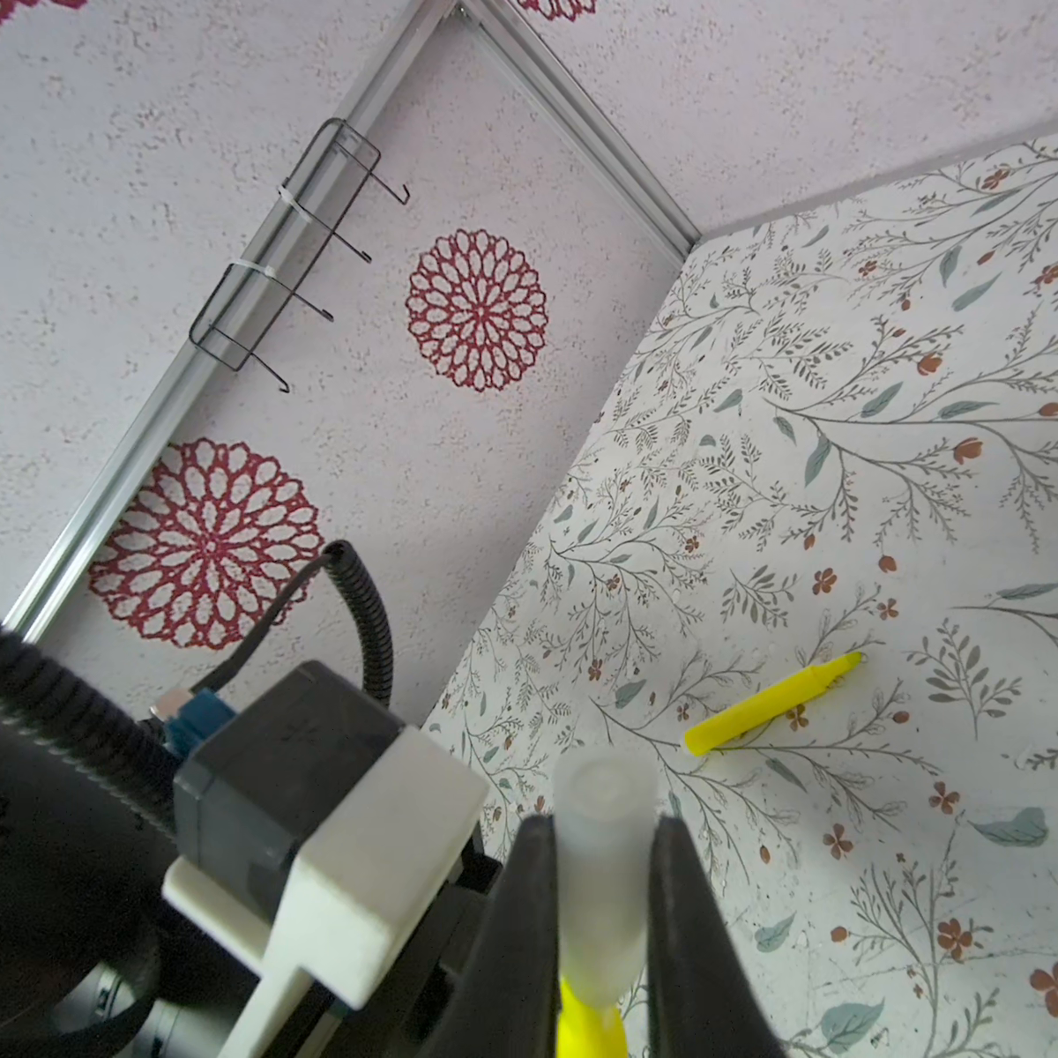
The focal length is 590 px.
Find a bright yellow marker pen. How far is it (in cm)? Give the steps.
Location: (808, 681)
Edges: (686, 746), (862, 656)
Apparent size = √((862 - 686)² + (746 - 656)²) = 198 px
Real size ≈ 11.8 cm
Distance from the camera = focal length · real size / apparent size = 590 · 11.8 / 198 = 35.2 cm
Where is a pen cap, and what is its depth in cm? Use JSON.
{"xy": [607, 780], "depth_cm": 8.8}
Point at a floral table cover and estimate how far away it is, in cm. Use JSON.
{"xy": [1025, 424], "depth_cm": 32.0}
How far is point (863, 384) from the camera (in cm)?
42.0
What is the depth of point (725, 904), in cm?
31.9
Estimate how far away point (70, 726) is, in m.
0.10
